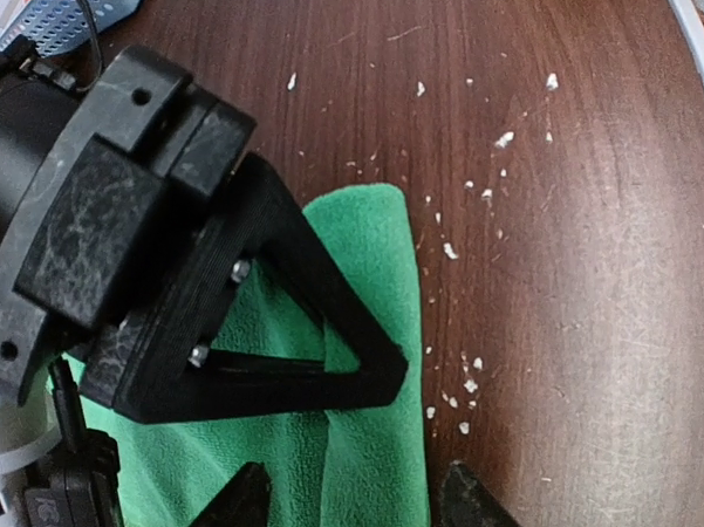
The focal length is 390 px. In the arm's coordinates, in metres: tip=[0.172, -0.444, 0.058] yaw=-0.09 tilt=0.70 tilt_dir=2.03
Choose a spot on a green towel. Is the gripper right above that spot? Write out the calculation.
Green towel: at (346, 470)
Spot straight below the gripper: (388, 457)
Error right in the picture ≈ -0.013 m
Error up in the picture ≈ -0.005 m
Picture right, in the arm's axes = (cos(yaw), sin(yaw)) = (cos(-0.09), sin(-0.09)) = (0.996, -0.090)
Picture up, in the arm's axes = (-sin(yaw), cos(yaw)) = (0.090, 0.996)
Move = error right · picture right + error up · picture up = -0.013 · (0.996, -0.090) + (-0.005) · (0.090, 0.996) = (-0.013, -0.004) m
Goal = tip + move = (0.172, -0.444) + (-0.013, -0.004) = (0.159, -0.448) m
Length of the move = √((-0.013)² + (-0.004)²) = 0.014 m
Lined up (within 0.02 m)? 0.014 < 0.02, so yes
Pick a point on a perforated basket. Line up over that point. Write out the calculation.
Perforated basket: at (52, 19)
Spot straight below the gripper: (388, 457)
Error right in the picture ≈ -0.294 m
Error up in the picture ≈ 0.313 m
Picture right, in the arm's axes = (cos(yaw), sin(yaw)) = (cos(-0.09), sin(-0.09)) = (0.996, -0.090)
Picture up, in the arm's axes = (-sin(yaw), cos(yaw)) = (0.090, 0.996)
Move = error right · picture right + error up · picture up = -0.294 · (0.996, -0.090) + 0.313 · (0.090, 0.996) = (-0.265, 0.338) m
Goal = tip + move = (0.172, -0.444) + (-0.265, 0.338) = (-0.093, -0.106) m
Length of the move = √((-0.265)² + 0.338²) = 0.429 m
Already lined up (within 0.02 m)? 0.429 ≥ 0.02, so no
